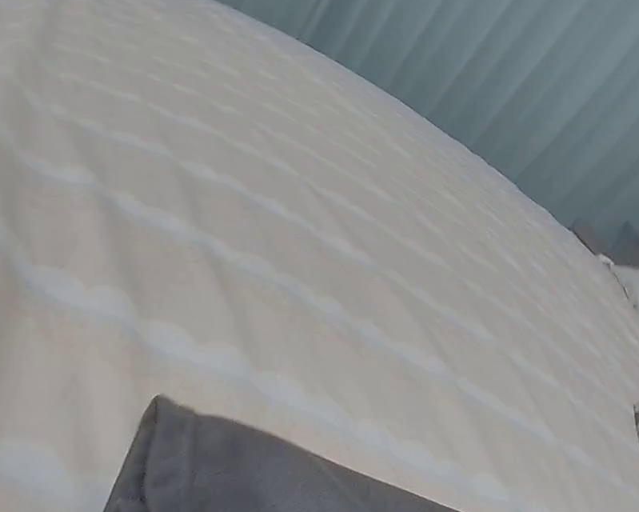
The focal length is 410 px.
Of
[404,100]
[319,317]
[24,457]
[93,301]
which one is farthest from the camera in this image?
[404,100]

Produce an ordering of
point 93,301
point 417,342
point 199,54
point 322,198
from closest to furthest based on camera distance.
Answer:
point 93,301
point 417,342
point 322,198
point 199,54

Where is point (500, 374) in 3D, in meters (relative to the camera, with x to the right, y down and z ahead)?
(0.147, 0.087, 0.319)

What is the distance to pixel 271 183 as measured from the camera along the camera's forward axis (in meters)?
0.334

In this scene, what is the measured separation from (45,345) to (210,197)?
6.26 inches

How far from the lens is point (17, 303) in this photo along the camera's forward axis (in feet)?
0.446

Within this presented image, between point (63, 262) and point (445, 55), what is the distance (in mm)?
1525

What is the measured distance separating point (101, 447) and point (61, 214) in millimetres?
125

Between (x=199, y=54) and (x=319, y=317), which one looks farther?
(x=199, y=54)

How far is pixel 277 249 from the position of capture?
0.267 metres

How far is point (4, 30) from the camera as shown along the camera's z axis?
32.6 cm

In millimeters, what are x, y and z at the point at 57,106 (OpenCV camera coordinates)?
(-178, -118, 264)

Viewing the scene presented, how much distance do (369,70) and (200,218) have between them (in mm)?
1381

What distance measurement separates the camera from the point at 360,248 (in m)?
0.331

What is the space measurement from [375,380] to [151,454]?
138 millimetres

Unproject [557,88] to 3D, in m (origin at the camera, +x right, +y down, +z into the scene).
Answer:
(0.844, -0.626, 1.431)

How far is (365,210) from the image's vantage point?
1.308 feet

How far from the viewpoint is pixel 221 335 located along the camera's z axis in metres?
0.185

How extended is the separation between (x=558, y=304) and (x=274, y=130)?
469mm

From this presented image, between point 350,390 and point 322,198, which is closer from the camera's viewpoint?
point 350,390

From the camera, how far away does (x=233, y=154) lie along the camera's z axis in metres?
0.340

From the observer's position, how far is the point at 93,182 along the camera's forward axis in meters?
0.218

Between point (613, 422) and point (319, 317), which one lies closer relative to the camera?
point (319, 317)
